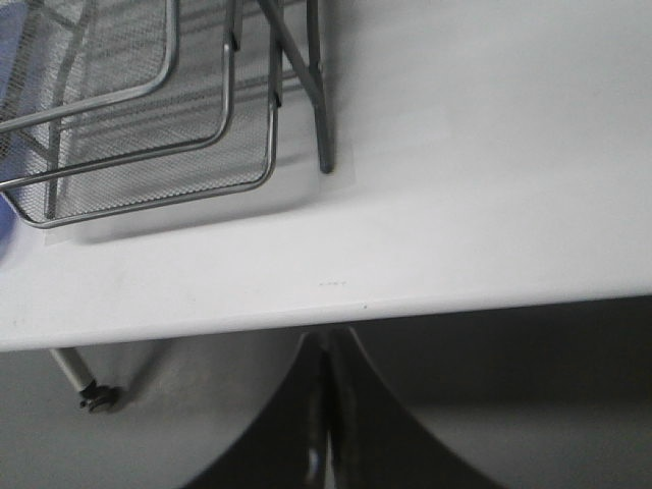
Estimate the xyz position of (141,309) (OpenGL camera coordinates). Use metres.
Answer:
(-0.153, -0.064, -0.424)

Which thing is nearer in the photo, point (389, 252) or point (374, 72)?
point (389, 252)

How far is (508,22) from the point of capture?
0.388 meters

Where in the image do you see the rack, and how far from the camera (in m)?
(154, 122), 0.479 m

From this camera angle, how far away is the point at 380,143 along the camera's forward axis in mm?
392

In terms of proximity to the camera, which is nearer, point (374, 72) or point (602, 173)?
point (602, 173)

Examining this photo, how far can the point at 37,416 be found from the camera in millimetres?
1436

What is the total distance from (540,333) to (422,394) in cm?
27.9

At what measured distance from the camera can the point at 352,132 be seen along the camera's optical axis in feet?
1.329

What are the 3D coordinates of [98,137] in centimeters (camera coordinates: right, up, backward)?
(-22.0, 9.4, -49.6)

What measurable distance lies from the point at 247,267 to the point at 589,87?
0.920ft

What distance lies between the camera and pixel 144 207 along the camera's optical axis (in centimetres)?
39.6

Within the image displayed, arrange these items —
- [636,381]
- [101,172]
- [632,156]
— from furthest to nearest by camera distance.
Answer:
[636,381] → [101,172] → [632,156]

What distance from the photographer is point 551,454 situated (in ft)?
3.156

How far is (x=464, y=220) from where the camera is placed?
0.347 metres

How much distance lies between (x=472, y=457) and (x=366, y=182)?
0.842 meters

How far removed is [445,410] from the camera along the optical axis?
1.067 metres

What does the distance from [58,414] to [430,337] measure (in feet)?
3.460
